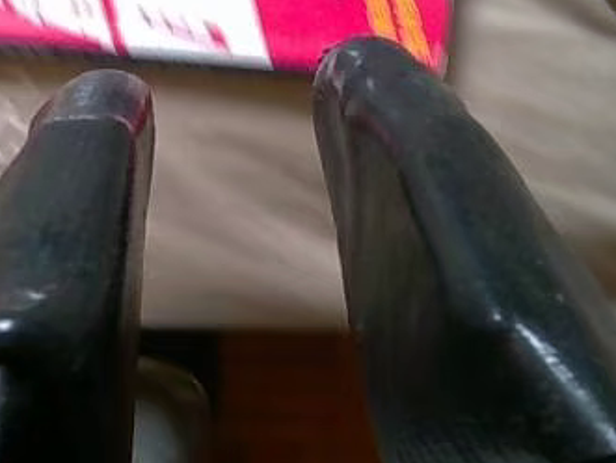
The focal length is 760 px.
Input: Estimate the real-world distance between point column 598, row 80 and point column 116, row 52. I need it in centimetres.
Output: 14.9cm
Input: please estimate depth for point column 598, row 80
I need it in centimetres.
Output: 23.6cm
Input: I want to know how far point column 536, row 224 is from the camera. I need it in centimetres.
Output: 6.6cm
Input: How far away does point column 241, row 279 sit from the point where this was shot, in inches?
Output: 9.6in
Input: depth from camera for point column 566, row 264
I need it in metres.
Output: 0.066m
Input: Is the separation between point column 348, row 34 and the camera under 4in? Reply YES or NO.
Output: NO
